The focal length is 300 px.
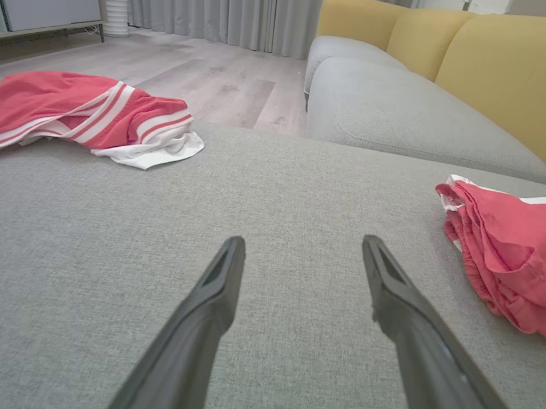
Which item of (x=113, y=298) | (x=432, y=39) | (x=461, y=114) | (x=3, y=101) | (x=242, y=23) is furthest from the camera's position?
(x=242, y=23)

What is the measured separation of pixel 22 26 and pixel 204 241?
2386 mm

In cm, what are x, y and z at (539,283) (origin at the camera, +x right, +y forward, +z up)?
(17.2, 16.9, -5.1)

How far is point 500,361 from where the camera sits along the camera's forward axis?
174 mm

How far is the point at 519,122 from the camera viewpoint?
825 millimetres

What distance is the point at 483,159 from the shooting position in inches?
23.84

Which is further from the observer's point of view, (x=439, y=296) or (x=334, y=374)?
(x=439, y=296)

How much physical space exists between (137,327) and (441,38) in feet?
6.173

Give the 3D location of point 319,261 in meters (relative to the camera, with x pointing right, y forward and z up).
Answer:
(0.036, 0.228, -0.044)

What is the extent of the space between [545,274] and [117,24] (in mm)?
3532

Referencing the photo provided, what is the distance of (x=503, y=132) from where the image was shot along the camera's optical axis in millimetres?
761

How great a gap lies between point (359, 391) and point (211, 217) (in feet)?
0.560

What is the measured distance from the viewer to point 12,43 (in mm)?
2193

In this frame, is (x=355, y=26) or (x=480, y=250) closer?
(x=480, y=250)

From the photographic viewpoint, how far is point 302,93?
2165mm

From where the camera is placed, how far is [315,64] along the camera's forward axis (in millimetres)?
1672

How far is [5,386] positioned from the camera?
0.492ft

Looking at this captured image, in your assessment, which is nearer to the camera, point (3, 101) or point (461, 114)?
point (3, 101)

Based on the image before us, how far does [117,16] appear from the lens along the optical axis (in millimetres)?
2815

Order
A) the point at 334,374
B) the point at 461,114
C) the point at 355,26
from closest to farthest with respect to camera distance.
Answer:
the point at 334,374 → the point at 461,114 → the point at 355,26

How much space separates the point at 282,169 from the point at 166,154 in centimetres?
12.4

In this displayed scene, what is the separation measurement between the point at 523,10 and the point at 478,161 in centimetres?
136.7

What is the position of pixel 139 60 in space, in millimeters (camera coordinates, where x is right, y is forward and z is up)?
(-967, 2287, 1050)
